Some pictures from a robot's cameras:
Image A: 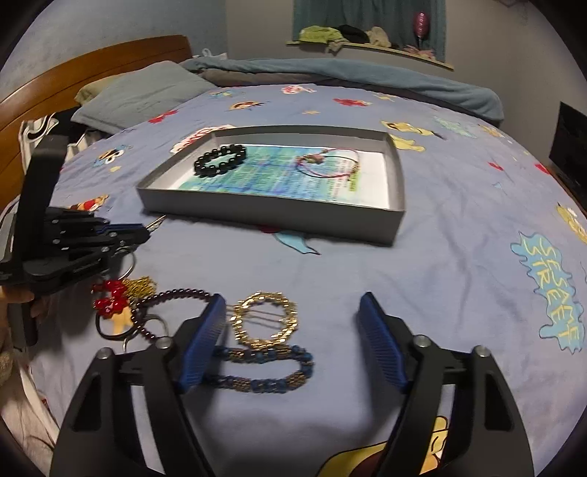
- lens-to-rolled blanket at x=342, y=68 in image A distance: 0.843 meters
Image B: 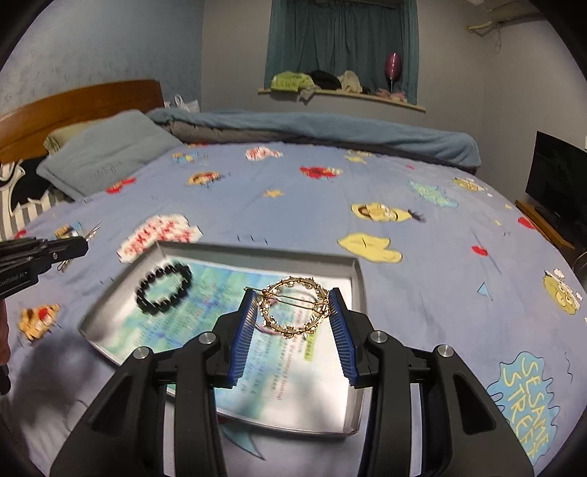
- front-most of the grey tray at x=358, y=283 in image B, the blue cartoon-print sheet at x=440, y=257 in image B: the grey tray
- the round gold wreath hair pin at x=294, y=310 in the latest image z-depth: 0.236 meters
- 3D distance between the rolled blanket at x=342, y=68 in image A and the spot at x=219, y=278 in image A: 1.143 meters
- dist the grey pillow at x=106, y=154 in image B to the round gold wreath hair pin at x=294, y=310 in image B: 0.945 meters
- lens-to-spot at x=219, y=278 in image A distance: 0.160 meters
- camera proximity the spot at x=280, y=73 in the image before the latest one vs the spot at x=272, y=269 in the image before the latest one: the spot at x=272, y=269 in the image before the latest one
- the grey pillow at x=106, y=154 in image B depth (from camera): 0.636 meters
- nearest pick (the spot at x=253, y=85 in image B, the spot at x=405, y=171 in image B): the spot at x=405, y=171 in image B
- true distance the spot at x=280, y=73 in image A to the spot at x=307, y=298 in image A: 1.171 meters
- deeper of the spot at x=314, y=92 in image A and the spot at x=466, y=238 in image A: the spot at x=314, y=92 in image A
